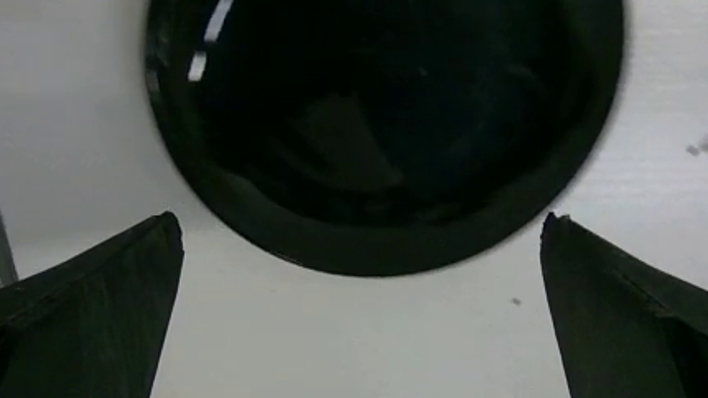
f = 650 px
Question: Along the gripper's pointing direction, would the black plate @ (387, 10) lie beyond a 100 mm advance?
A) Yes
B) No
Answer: B

